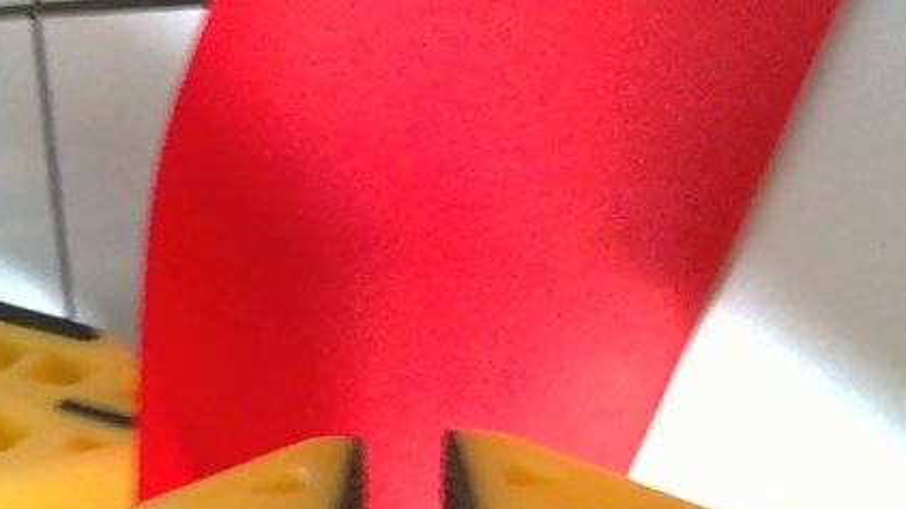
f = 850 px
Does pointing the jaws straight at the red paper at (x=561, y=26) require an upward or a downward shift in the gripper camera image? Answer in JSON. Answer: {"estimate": "up"}
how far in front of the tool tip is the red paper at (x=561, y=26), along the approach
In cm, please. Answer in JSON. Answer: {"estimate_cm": 4.4}
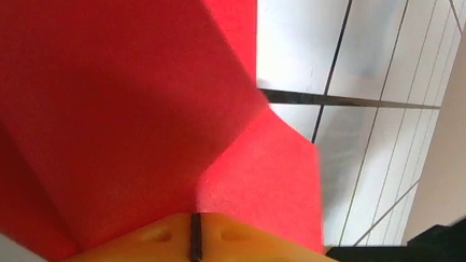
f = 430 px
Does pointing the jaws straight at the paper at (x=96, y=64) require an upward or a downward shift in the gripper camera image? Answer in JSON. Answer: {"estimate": "up"}
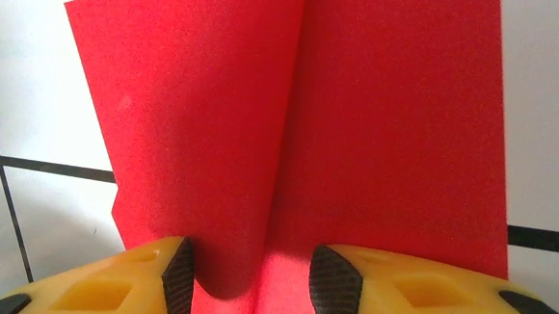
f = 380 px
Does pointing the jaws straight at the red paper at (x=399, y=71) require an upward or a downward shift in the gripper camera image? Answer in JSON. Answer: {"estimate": "up"}
